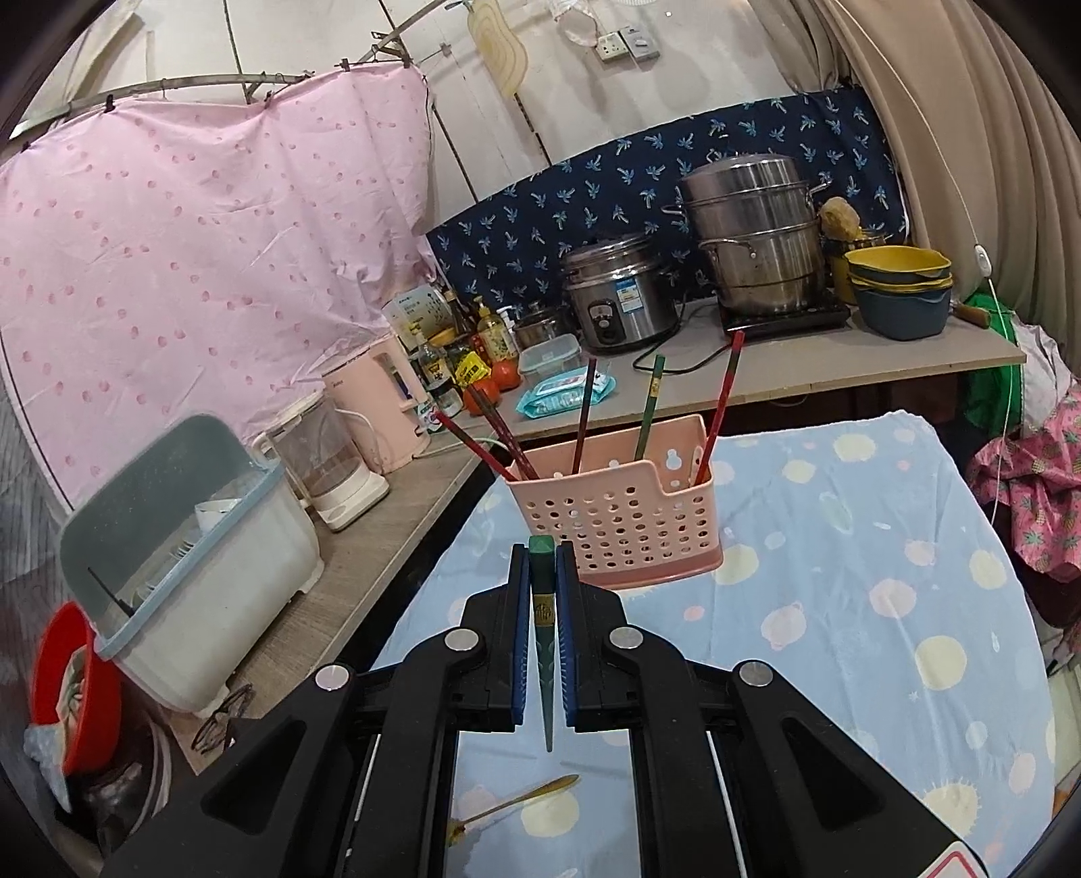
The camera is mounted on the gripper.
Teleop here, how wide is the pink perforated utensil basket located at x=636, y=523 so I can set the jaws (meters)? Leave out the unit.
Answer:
0.175
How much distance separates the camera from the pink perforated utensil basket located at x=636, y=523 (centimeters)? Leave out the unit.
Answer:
36.9
